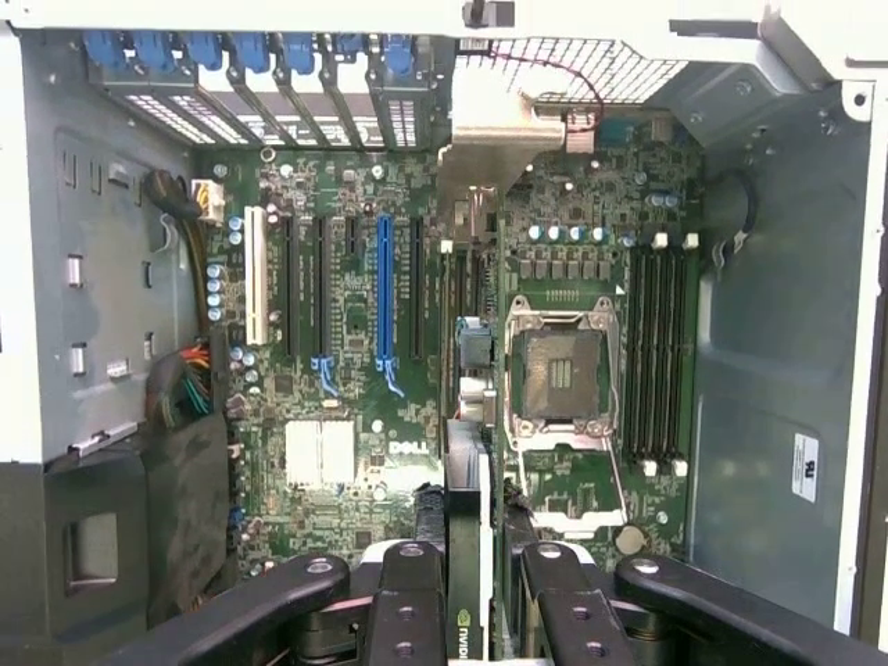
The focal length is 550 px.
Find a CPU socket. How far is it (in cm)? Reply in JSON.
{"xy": [559, 396], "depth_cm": 36.2}
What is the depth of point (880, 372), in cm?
21.5
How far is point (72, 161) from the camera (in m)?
0.231
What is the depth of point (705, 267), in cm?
35.5
